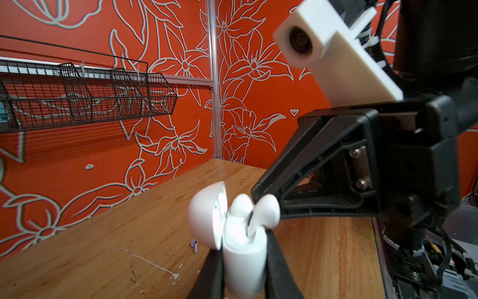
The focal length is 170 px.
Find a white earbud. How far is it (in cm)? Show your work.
Location: (266, 212)
Edge pixels: (252, 213), (278, 221)
Size in the image = sqrt((278 - 252)**2 + (221 - 213)**2) = 27 px
Physical size ~ 1.3 cm
Distance from the camera = focal length * physical size / size in the image = 170 * 1.3 / 27 = 8.2 cm
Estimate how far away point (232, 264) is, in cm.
6.8
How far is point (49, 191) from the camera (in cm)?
44.5
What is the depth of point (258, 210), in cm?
8.4
